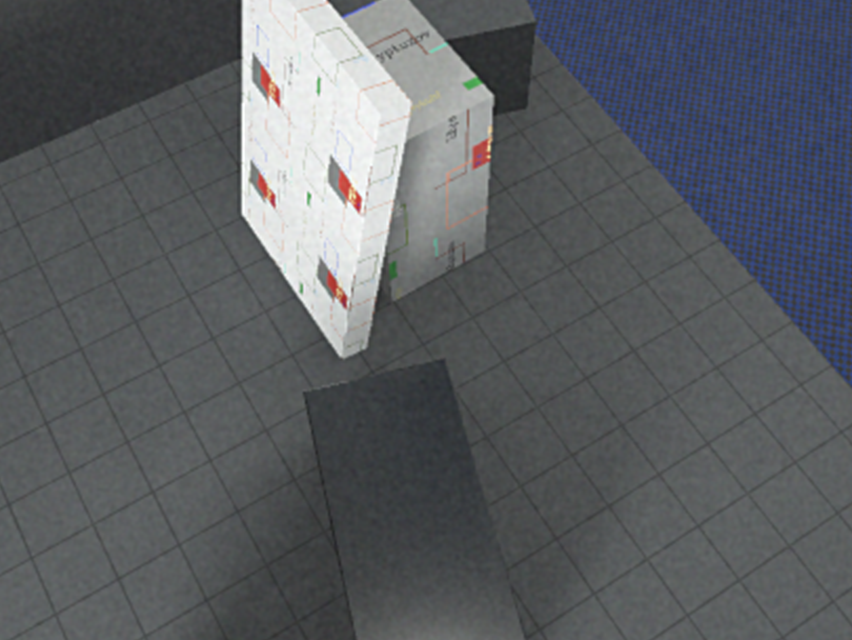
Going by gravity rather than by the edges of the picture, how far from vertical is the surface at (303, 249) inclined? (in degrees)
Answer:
11 degrees.
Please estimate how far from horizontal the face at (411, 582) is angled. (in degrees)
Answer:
0 degrees.
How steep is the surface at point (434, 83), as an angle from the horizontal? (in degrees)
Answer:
0 degrees.
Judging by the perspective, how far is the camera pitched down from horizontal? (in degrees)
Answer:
61 degrees.
